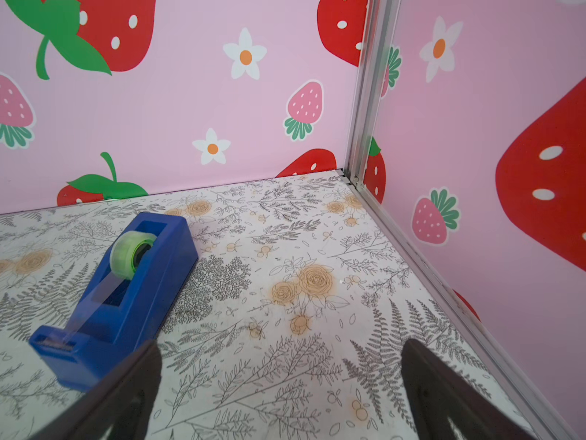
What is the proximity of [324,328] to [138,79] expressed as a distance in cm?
40.8

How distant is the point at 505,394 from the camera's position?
0.221 metres

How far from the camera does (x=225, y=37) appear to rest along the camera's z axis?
35.1 cm

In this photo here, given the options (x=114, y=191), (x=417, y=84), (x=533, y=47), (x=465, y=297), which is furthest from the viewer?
(x=114, y=191)

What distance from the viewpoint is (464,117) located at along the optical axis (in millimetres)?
284

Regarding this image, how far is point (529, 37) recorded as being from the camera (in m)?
0.215

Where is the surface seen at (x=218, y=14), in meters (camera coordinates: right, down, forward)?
(-0.105, -0.269, 0.334)

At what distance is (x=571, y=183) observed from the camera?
20.4 centimetres

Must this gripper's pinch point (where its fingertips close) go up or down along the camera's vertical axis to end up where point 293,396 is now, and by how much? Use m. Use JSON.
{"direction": "down", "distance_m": 0.091}

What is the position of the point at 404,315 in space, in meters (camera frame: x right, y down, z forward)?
(0.118, 0.094, 0.269)

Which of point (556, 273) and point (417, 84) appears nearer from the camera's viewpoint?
point (556, 273)

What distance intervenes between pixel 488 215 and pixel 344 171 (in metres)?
0.291

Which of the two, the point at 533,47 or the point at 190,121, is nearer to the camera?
the point at 533,47

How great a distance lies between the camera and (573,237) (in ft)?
0.679

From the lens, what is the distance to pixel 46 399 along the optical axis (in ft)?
0.662

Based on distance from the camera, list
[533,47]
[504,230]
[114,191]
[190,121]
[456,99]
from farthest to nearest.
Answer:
[114,191] → [190,121] → [456,99] → [504,230] → [533,47]

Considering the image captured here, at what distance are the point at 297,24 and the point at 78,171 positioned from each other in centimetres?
42.1

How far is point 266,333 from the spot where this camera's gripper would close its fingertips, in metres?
0.166

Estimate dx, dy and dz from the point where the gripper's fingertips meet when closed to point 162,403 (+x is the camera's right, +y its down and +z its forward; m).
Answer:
(-0.103, 0.095, 0.108)

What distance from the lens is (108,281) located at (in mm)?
210

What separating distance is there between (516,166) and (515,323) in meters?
0.145

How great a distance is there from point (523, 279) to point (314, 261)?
0.677ft

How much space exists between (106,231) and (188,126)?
7.82 inches

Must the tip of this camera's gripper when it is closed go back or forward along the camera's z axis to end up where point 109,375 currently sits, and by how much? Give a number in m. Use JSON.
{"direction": "back", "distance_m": 0.022}

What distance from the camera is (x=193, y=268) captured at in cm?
30.5

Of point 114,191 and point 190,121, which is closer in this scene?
point 190,121

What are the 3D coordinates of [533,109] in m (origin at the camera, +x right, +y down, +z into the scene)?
(0.206, -0.089, 0.220)
